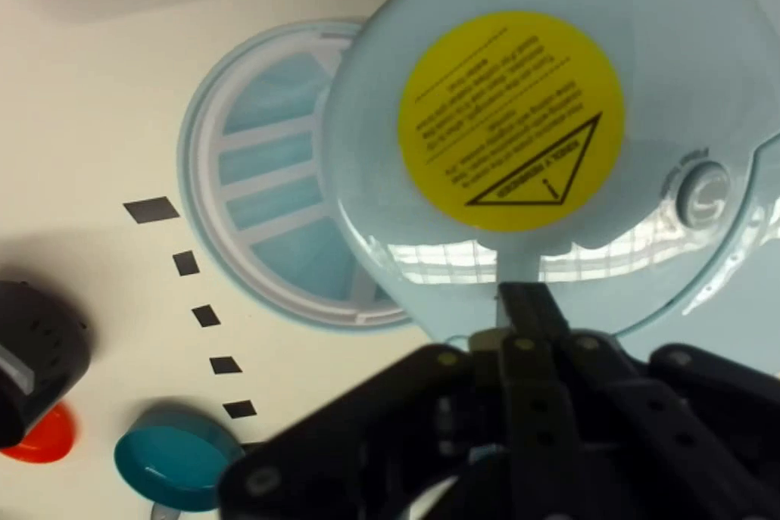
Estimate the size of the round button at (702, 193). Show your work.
True span ~ 2.1 cm
Endpoints: (695, 229), (710, 162)
Span in the image = sqrt((710 - 695)**2 + (229 - 162)**2) = 69 px
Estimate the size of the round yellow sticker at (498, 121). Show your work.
True span ~ 6.7 cm
Endpoints: (399, 121), (623, 121)
Span in the image = 623 - 399 = 224 px
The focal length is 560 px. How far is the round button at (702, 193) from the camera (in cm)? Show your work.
Depth = focal length * true span / span in the image = 560 * 2.1 / 69 = 17.0 cm
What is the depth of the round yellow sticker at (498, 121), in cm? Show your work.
Depth = focal length * true span / span in the image = 560 * 6.7 / 224 = 16.8 cm
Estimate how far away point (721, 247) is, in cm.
17.7
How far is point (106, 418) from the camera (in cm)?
52.9
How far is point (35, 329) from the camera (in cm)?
42.1
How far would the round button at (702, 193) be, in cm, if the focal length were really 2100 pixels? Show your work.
Depth = focal length * true span / span in the image = 2100 * 2.1 / 69 = 63.9 cm
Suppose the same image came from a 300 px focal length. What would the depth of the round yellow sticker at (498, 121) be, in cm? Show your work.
Depth = focal length * true span / span in the image = 300 * 6.7 / 224 = 9.0 cm
